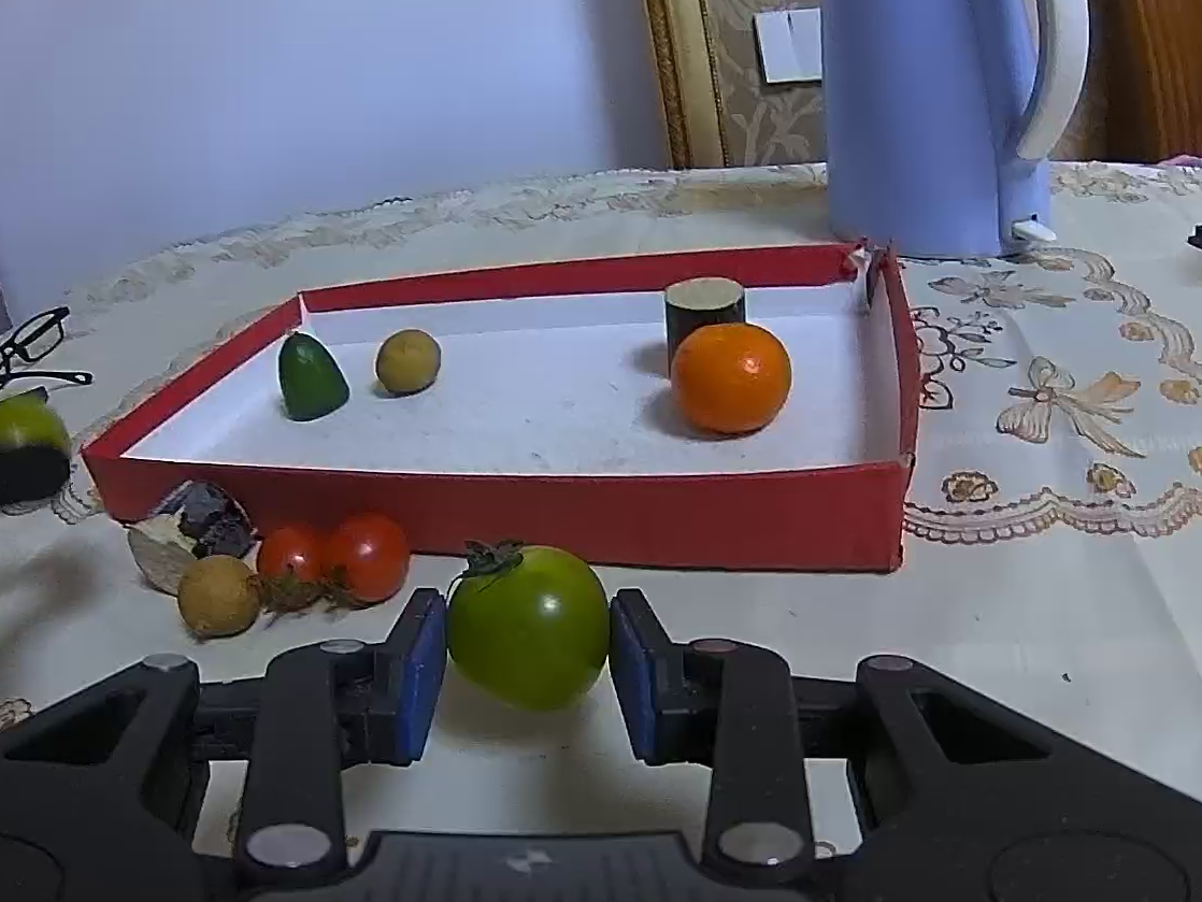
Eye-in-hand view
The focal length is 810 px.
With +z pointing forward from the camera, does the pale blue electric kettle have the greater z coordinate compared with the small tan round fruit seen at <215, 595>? yes
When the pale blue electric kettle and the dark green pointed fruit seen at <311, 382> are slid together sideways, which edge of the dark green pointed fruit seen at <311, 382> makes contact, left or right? right
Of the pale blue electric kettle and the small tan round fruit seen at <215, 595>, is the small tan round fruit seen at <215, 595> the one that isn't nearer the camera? no
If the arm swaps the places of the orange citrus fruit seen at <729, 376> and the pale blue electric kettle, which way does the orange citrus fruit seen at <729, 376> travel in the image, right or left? right
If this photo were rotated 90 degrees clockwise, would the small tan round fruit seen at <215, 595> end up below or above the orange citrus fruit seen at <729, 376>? above
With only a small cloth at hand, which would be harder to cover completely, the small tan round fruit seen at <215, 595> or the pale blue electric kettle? the pale blue electric kettle
